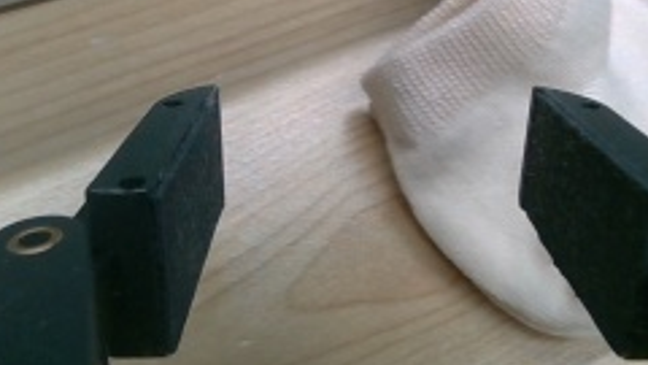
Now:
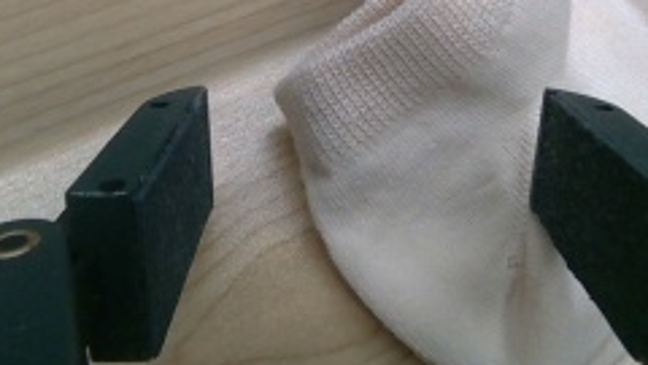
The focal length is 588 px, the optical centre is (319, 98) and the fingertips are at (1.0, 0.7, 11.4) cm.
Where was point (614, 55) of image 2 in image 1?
[645, 54]
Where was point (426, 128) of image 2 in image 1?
[494, 108]
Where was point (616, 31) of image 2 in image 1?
[646, 34]
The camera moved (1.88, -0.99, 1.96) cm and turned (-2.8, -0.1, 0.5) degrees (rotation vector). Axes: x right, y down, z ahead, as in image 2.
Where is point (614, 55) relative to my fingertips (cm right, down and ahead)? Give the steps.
Same point in image 1: (645, 54)
Lens distortion: small
With the camera's turn undone = (645, 54) rotated by (2.8, 0.1, -0.5) degrees = (647, 22)
Parallax in x = 647 - 614 = 33 px
Pixels from centre = 647 - 319 = 328 px
Depth = (focal length * move right - pixels from centre * move ahead) / parallax = (588 * 1.88 - 328 * 1.96) / 33 = (1105.44 - 642.88) / 33 = 462.56 / 33 = 14.0 cm
Right of the camera = (x - centre x) * depth / focal length = (614 - 319) * 14.0 / 588 = 7.0 cm
Down from the camera = (y - centre y) * depth / focal length = (55 - 98) * 14.0 / 588 = -1.0 cm
From the fingertips = (right, down, depth) - fingertips = (7.0, -1.0, 14.0) - (1.0, 0.7, 11.4) = (6.0, -1.7, 2.6) cm
Would closing now pinch that exact spot? no
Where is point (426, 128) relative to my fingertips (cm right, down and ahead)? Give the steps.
Same point in image 1: (494, 108)
Lens distortion: small
With the camera's turn undone = (494, 108) rotated by (2.8, 0.1, -0.5) degrees = (495, 78)
Parallax in x = 495 - 426 = 69 px
Pixels from centre = 495 - 319 = 176 px
Depth = (focal length * move right - pixels from centre * move ahead) / parallax = (588 * 1.88 - 176 * 1.96) / 69 = (1105.44 - 344.96) / 69 = 760.48 / 69 = 11.0 cm
Right of the camera = (x - centre x) * depth / focal length = (426 - 319) * 11.0 / 588 = 2.0 cm
Down from the camera = (y - centre y) * depth / focal length = (128 - 98) * 11.0 / 588 = 0.6 cm
From the fingertips = (right, down, depth) - fingertips = (2.0, 0.6, 11.0) - (1.0, 0.7, 11.4) = (1.0, -0.1, -0.4) cm
Would closing now pinch that exact spot? yes
